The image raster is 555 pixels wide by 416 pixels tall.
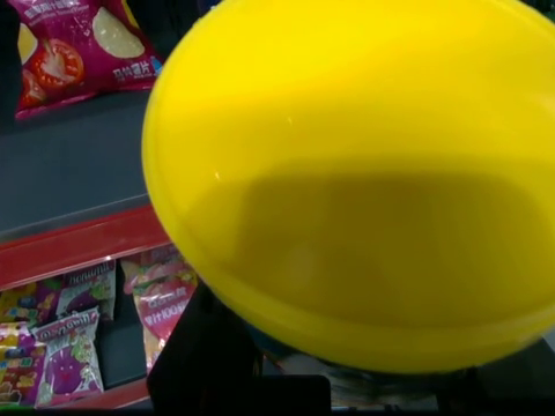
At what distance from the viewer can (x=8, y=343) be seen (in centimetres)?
68.5

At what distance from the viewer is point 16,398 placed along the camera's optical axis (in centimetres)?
62.7

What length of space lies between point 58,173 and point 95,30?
15.0cm

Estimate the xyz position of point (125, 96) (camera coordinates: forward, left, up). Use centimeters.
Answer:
(42.5, 16.3, 12.1)

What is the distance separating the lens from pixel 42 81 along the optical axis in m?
0.403

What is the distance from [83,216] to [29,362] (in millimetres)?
495

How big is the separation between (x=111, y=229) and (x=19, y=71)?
0.292 meters

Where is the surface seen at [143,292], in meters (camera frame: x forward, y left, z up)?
(0.689, 0.234, -0.151)

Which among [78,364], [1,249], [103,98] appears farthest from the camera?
[78,364]

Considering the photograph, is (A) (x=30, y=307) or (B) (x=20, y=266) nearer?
(B) (x=20, y=266)

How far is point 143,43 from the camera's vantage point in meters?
0.420

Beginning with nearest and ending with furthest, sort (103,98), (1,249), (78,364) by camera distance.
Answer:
1. (1,249)
2. (103,98)
3. (78,364)

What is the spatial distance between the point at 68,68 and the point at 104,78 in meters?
0.032

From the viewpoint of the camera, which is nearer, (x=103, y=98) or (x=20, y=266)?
(x=20, y=266)

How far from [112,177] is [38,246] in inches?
3.08

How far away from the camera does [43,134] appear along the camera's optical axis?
0.401m

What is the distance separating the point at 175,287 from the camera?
0.686 metres

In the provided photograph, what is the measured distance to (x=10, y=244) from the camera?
12.28 inches

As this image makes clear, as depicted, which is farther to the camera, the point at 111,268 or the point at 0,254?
the point at 111,268

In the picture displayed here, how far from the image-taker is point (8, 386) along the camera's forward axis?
63.7 centimetres

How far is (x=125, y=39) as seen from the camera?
1.326 feet

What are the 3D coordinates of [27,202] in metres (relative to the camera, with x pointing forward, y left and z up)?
(0.336, 0.209, 0.004)

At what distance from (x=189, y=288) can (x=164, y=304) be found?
48 millimetres
